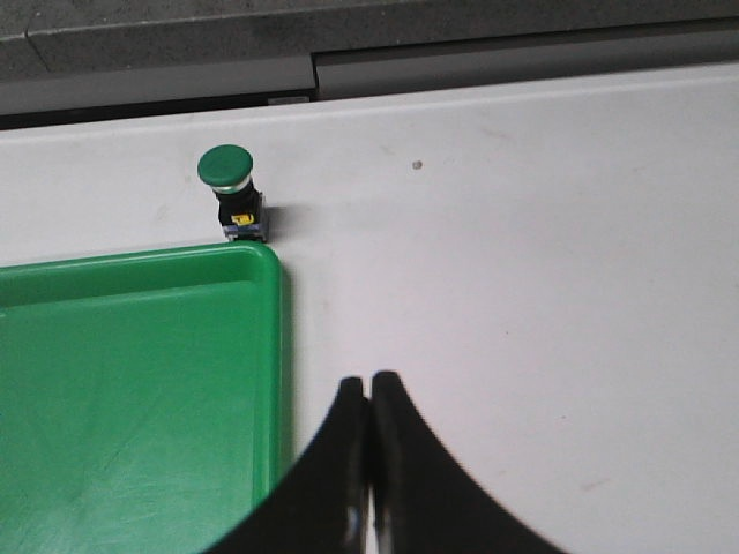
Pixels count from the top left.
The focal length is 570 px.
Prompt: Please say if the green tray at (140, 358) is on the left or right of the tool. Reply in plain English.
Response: In this image, the green tray at (140, 358) sits on the gripper's left.

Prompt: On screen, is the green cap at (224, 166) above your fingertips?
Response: Yes.

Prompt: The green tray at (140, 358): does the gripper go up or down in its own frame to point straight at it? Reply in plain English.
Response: For pointing at the green tray at (140, 358), the required vertical shift in the tool frame is down.

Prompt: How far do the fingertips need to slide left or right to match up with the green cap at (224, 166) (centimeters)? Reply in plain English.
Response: The lateral offset of the green cap at (224, 166) from the gripper fingertips is 10.1 cm to the left.

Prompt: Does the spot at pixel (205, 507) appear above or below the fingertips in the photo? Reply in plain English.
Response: The spot at pixel (205, 507) appears below the fingertips in the photo.

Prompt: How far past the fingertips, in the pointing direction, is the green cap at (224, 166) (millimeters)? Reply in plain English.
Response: Moving straight along its axis, the tool tip reaches the level of the green cap at (224, 166) after 285 mm.

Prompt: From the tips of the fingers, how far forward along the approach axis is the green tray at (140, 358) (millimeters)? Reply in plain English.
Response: The approach depth from the fingertips to the green tray at (140, 358) is about 245 mm.

